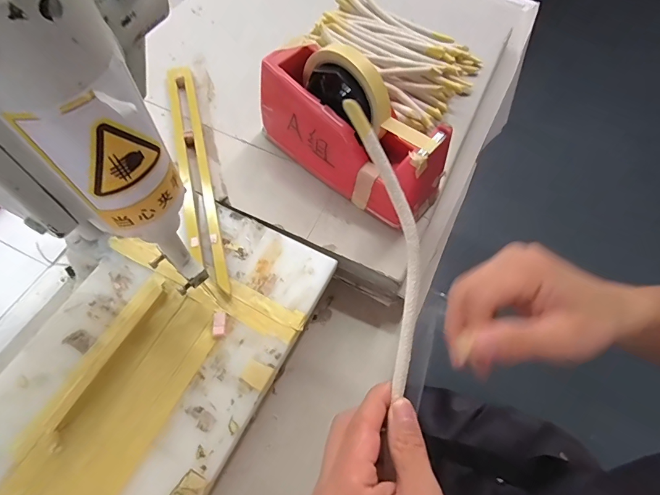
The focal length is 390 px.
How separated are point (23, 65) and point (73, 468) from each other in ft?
0.956

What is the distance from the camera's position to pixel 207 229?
0.385 meters

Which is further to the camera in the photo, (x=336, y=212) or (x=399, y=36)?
(x=399, y=36)

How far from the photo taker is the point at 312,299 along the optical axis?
0.363 meters

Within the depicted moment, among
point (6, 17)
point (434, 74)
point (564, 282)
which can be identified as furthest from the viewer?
point (434, 74)

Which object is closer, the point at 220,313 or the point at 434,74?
the point at 220,313

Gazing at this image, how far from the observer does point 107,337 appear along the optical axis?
0.336m

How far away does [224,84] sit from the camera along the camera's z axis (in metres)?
0.486

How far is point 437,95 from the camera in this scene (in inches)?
18.15

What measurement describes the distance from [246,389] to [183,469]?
7.2cm

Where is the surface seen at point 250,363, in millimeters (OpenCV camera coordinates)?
(-69, 100, 334)

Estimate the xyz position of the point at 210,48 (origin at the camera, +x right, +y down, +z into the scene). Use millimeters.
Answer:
(-159, -264, 512)

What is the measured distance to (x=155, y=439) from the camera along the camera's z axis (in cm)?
30.4

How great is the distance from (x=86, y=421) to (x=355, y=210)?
299 millimetres

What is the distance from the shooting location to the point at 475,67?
503mm

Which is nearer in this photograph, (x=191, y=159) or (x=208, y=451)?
(x=208, y=451)

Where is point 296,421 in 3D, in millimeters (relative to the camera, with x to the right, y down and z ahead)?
(-32, 166, 369)

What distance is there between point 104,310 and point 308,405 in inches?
8.20

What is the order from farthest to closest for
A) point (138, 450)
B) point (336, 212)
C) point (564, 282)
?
point (336, 212) > point (138, 450) > point (564, 282)

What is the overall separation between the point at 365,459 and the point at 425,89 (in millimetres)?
397

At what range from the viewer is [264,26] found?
555 millimetres

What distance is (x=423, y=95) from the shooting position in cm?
45.8

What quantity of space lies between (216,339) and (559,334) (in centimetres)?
26.5
